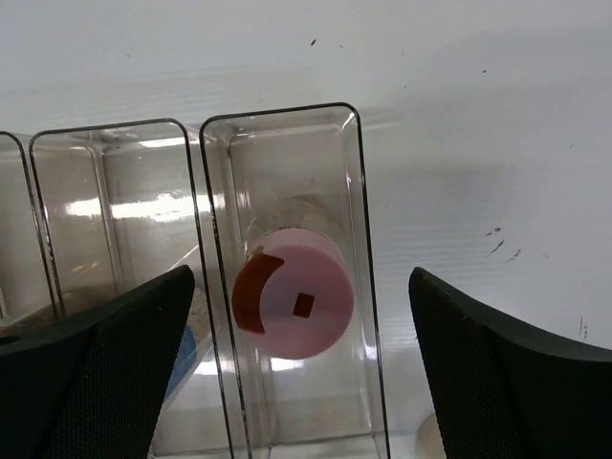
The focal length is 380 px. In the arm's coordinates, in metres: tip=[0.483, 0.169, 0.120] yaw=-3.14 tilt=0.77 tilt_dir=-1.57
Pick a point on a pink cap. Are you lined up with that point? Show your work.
Pink cap: pixel (293, 306)
Going straight down, the gripper lands at: (299, 274)
Error right in the picture: about -0.002 m
Error up in the picture: about -0.010 m
Picture right, in the arm's axes = (cos(yaw), sin(yaw)) = (cos(-3.14), sin(-3.14)) = (-1.000, -0.002)
Picture up, in the arm's axes = (-sin(yaw), cos(yaw)) = (0.002, -1.000)
Move = error right * picture right + error up * picture up = -0.002 * (-1.000, -0.002) + (-0.010) * (0.002, -1.000) = (0.002, 0.010) m
Goal = tip + move = (0.483, 0.169) + (0.002, 0.010) = (0.485, 0.179) m
Distance to move = sqrt(0.002^2 + 0.010^2) = 0.010 m
Lined up (within 0.02 m)? 0.010 < 0.02, so yes
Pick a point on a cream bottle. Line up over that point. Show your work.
Cream bottle: pixel (430, 442)
Going straight down, the gripper lands at: (299, 274)
Error right in the picture: about 0.091 m
Error up in the picture: about -0.149 m
Picture right, in the arm's axes = (cos(yaw), sin(yaw)) = (cos(-3.14), sin(-3.14)) = (-1.000, -0.002)
Picture up, in the arm's axes = (-sin(yaw), cos(yaw)) = (0.002, -1.000)
Move = error right * picture right + error up * picture up = 0.091 * (-1.000, -0.002) + (-0.149) * (0.002, -1.000) = (-0.091, 0.149) m
Goal = tip + move = (0.483, 0.169) + (-0.091, 0.149) = (0.392, 0.318) m
Distance to move = sqrt((-0.091)^2 + 0.149^2) = 0.175 m
Already lined up (within 0.02 m)? 0.175 >= 0.02, so no
